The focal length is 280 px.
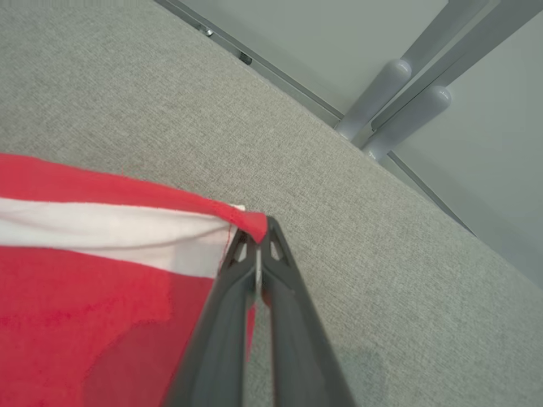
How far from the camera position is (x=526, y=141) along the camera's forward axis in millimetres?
401

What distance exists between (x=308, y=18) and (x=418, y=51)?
0.551 feet

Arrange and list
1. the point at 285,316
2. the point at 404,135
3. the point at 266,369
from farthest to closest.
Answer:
the point at 404,135 > the point at 266,369 > the point at 285,316

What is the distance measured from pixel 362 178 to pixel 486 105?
1.040ft

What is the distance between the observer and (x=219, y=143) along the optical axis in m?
0.183

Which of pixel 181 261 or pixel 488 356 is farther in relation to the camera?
pixel 488 356

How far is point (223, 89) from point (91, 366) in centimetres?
18.2

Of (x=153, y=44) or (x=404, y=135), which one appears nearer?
(x=153, y=44)

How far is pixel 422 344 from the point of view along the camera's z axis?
0.178 meters

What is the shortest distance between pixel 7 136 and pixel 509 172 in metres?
0.607

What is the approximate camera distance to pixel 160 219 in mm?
135

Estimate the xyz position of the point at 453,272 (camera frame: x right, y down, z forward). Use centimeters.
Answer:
(12.6, 4.8, 20.3)

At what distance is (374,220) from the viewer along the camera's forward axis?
19.9 cm

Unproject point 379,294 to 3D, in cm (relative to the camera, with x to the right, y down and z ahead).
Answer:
(6.7, 5.7, 18.0)

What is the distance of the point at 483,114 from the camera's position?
0.408 m

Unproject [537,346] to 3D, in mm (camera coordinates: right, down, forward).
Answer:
(189, 102, 204)

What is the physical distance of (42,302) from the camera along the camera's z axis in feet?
0.381

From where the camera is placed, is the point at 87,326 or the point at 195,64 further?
the point at 195,64

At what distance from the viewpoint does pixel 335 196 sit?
7.74 inches

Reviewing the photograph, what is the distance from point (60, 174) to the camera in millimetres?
134

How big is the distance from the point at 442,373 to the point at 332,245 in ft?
0.334

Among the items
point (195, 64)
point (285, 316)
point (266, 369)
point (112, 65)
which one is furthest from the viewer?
point (195, 64)

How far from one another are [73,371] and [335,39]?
0.497 m
